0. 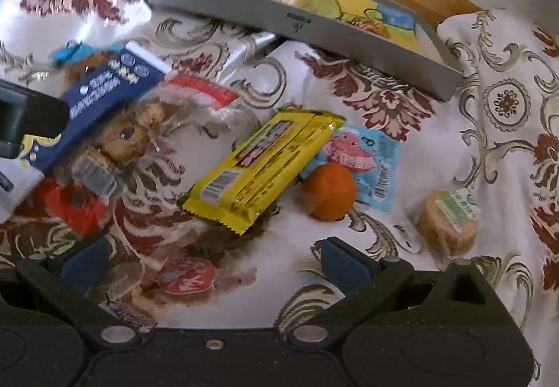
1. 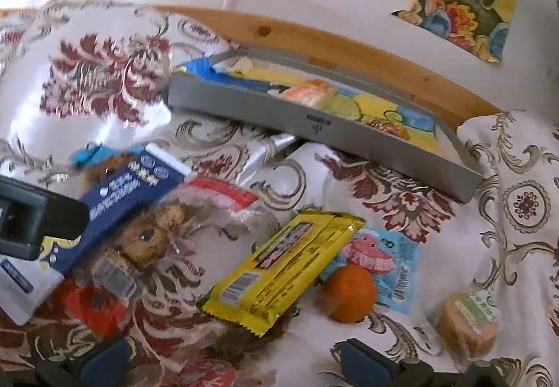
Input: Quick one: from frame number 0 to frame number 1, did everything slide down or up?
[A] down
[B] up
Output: A
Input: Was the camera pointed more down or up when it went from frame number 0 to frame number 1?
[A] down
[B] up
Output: B
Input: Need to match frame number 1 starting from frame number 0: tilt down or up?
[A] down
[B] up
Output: B
